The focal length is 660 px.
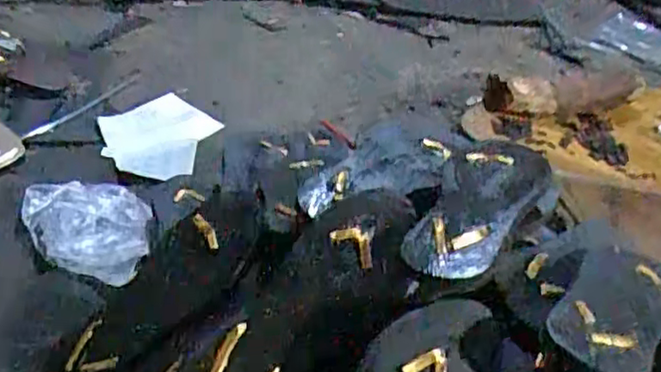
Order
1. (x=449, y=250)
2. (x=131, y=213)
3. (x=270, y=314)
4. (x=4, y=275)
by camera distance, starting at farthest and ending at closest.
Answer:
(x=131, y=213) → (x=4, y=275) → (x=270, y=314) → (x=449, y=250)

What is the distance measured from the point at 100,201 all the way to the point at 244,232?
0.27 m

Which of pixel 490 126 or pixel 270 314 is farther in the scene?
pixel 490 126

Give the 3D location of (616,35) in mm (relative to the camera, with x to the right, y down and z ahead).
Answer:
(625, -328, 1438)

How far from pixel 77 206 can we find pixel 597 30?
1170mm

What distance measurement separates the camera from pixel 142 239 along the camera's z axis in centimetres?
72.4

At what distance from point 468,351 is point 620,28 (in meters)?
1.22

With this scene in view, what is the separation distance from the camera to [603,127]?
105.7 centimetres

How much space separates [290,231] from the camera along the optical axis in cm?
57.0

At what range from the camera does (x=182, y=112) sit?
97.0 centimetres

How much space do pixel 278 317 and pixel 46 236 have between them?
1.048 feet

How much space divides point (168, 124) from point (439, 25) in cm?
69.5

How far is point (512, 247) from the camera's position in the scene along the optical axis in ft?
1.86

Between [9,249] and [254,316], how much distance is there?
0.32 metres

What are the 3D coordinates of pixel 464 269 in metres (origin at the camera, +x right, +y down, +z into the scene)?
(0.099, 0.061, 0.485)

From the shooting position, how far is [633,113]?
1.05 meters

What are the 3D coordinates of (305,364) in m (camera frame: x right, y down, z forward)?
(-0.021, 0.146, 0.540)

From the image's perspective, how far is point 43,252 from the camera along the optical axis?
0.70 m

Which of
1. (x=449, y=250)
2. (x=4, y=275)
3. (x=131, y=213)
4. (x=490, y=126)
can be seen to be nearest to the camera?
(x=449, y=250)

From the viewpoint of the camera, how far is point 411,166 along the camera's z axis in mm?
635

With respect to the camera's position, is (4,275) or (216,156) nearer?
(4,275)

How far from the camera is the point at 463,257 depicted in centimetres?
49.0
